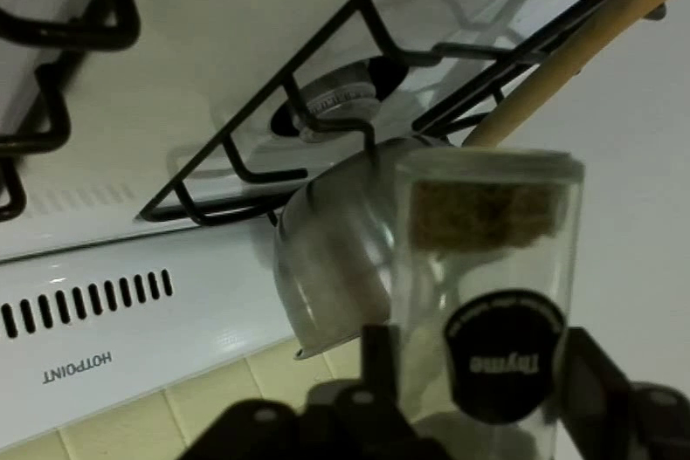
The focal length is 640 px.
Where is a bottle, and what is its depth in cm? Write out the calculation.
Pixel: (490, 200)
Opposite edges: (396, 324), (564, 334)
Span in the image = √((564 − 396)² + (334 − 324)²) = 168 px
Physical span ≈ 3.8 cm
Distance = focal length × physical span / span in the image = 640 × 3.8 / 168 = 14.5 cm
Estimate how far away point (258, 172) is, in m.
0.42
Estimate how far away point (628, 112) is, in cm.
49.6
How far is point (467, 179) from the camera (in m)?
0.13
